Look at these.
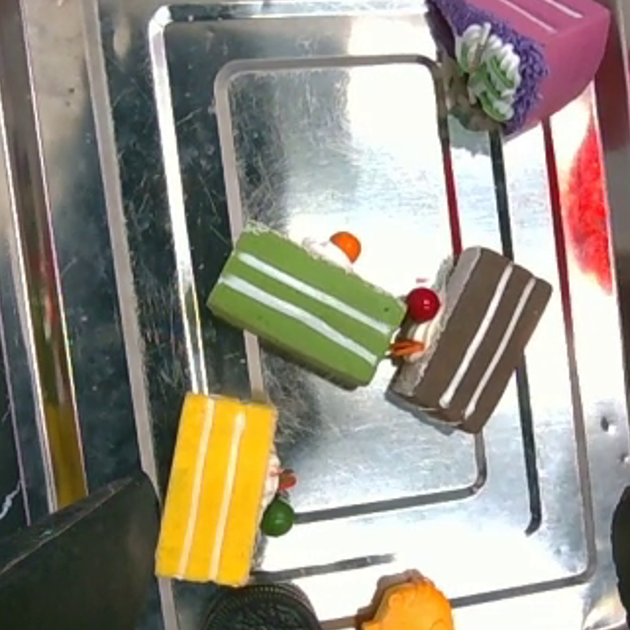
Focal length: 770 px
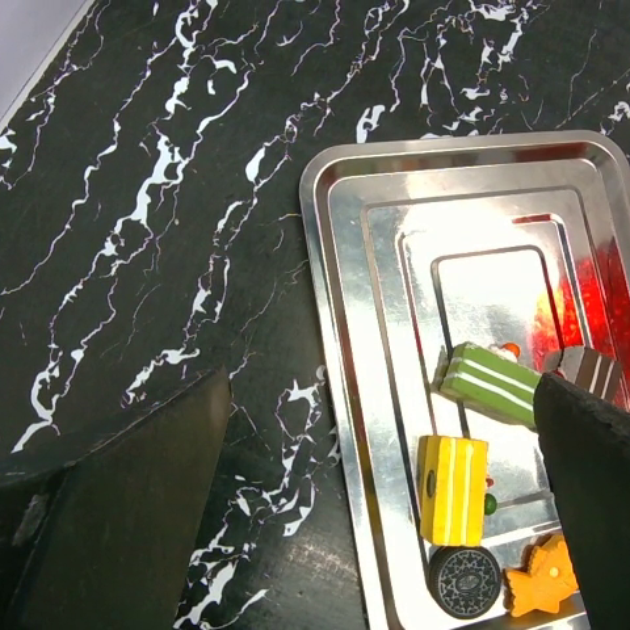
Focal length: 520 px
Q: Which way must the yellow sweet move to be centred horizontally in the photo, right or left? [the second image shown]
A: left
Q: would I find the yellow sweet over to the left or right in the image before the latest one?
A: left
